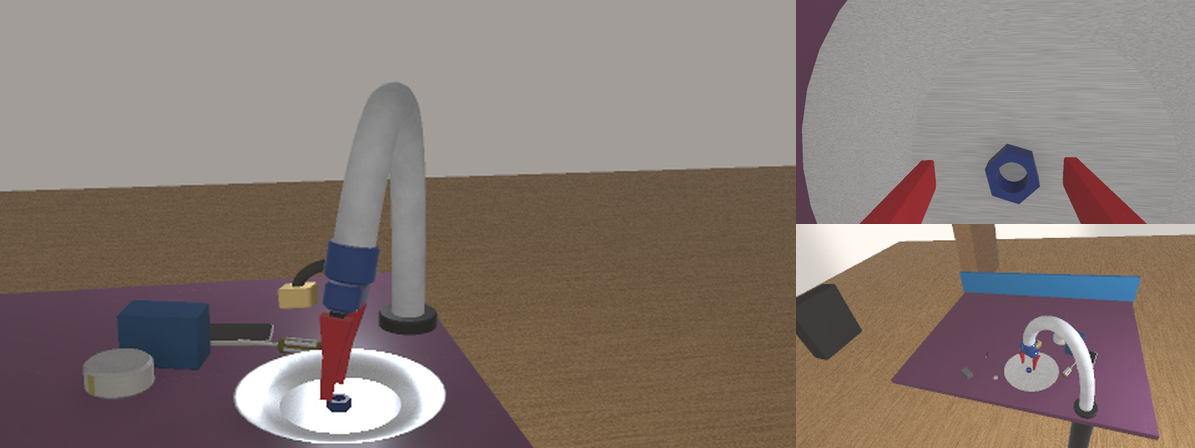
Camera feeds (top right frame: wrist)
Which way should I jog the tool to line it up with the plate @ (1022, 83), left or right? right
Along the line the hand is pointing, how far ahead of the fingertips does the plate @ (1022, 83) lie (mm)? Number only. 27
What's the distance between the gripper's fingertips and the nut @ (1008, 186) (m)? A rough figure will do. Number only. 0.02
